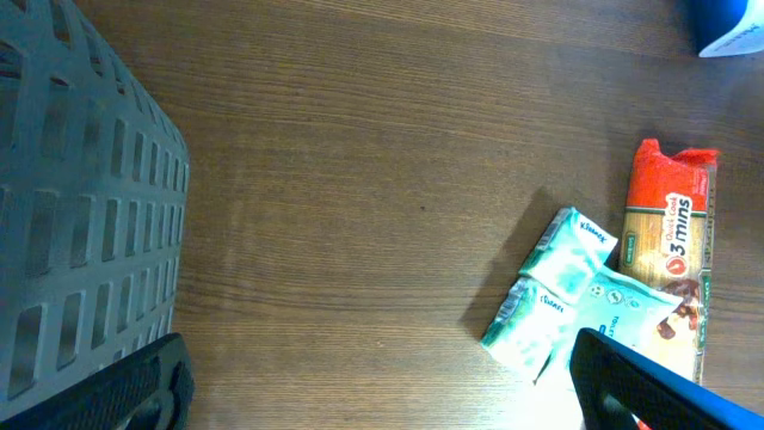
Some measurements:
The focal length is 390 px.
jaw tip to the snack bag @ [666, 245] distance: 37.9 centimeters.
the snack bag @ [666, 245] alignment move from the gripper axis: Right: 26.8 centimeters and down: 11.3 centimeters.
